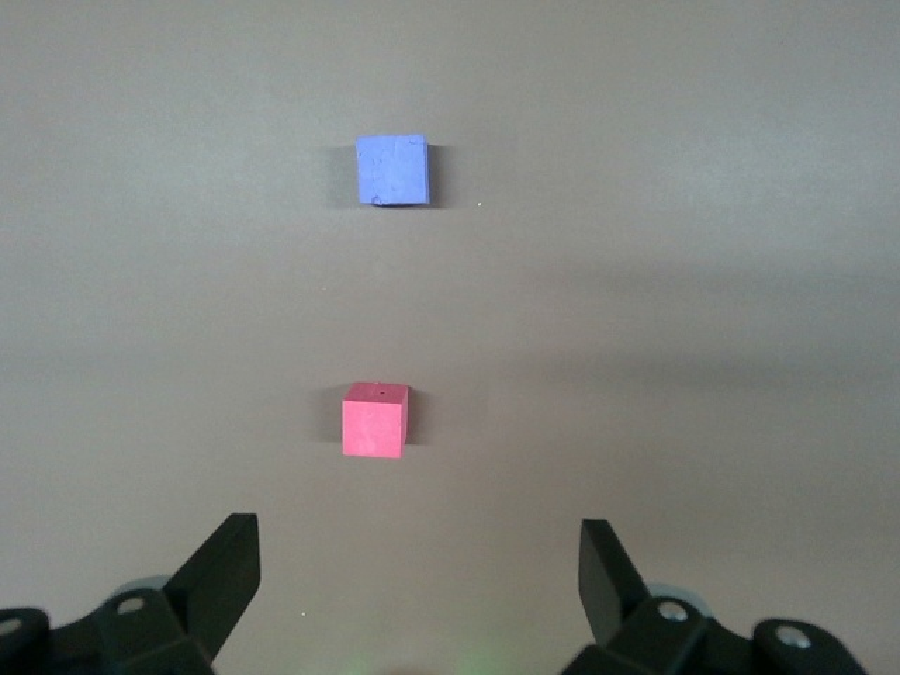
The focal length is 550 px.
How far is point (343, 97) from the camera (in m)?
0.532
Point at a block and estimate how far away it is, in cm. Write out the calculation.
Position in the image: (391, 162)
Edges: (357, 172), (427, 169)
Size in the image = √((427 − 357)² + (172 − 169)²) = 70 px
Actual size ≈ 6.4 cm
Distance from the camera = focal length × actual size / size in the image = 550 × 6.4 / 70 = 50.3 cm
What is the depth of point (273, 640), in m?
0.681
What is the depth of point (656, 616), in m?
0.104
